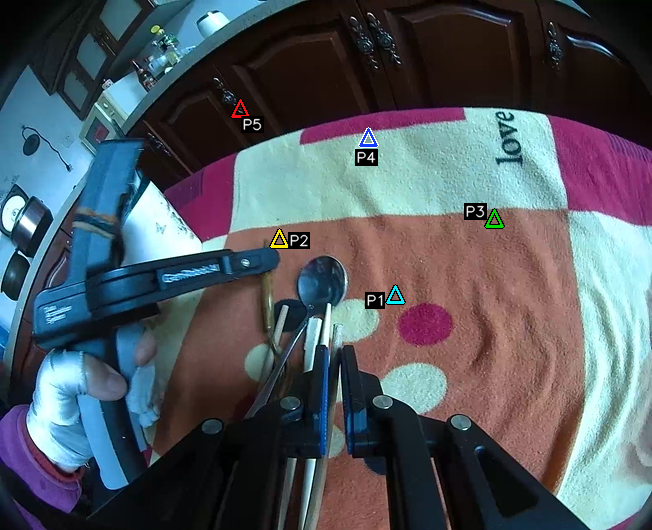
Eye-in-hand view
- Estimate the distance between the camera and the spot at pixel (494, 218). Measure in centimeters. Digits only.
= 15.2
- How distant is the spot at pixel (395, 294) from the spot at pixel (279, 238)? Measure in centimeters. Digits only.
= 12.5
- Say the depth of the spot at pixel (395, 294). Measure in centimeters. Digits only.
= 16.4
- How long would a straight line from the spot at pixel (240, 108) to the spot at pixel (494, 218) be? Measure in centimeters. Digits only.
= 71.8
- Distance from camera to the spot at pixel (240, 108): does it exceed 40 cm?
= Yes.
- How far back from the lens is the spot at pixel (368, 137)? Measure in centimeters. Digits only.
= 19.4
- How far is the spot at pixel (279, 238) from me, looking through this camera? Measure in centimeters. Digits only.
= 23.2
